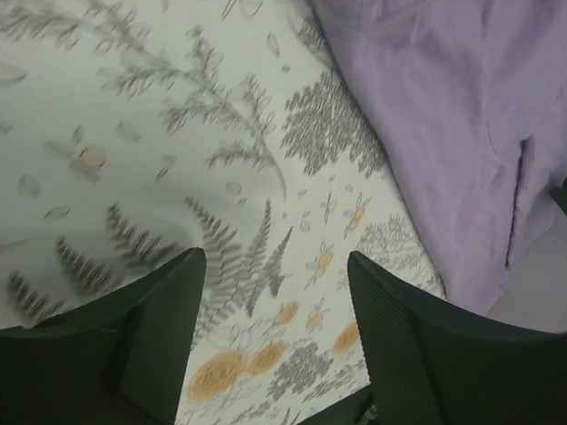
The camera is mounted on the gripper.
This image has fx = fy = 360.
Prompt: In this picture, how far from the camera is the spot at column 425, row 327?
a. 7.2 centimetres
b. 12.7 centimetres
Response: a.

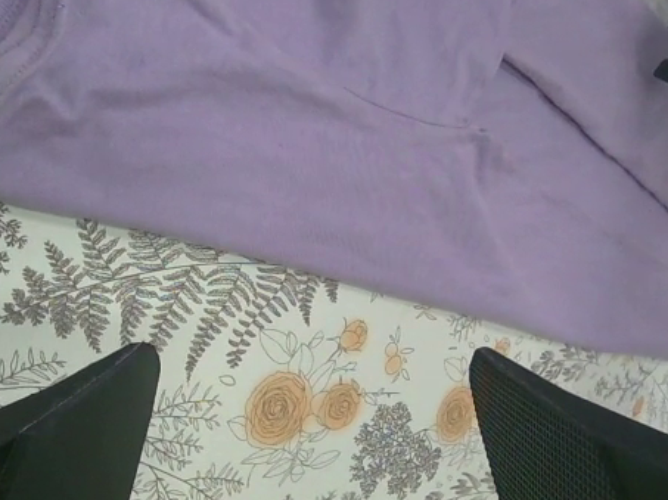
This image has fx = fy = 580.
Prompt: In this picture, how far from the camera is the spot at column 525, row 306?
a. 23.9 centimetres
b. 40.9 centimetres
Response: b.

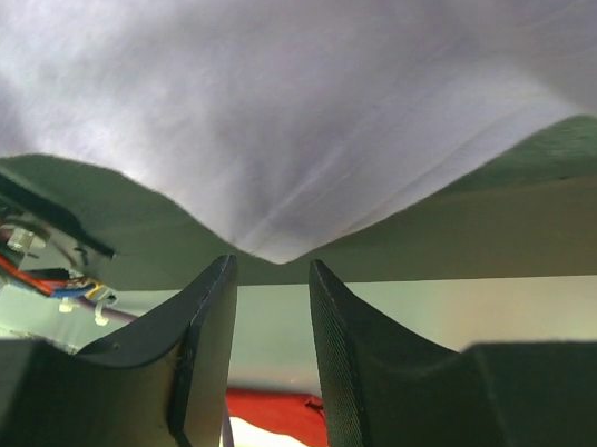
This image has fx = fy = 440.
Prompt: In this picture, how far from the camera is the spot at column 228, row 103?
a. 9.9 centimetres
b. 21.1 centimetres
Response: a.

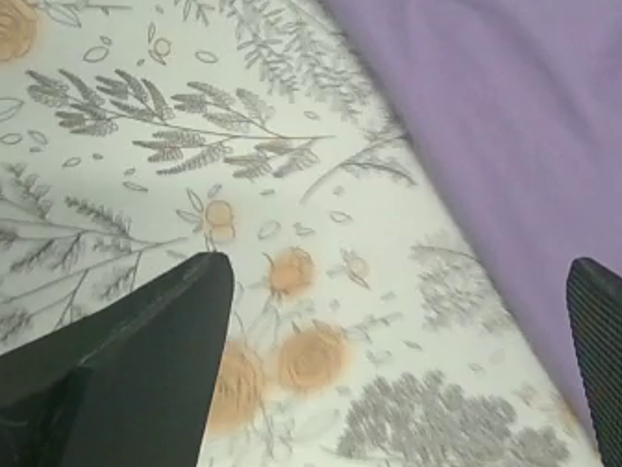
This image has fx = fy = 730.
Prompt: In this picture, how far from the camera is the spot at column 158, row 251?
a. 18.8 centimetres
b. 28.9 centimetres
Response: b.

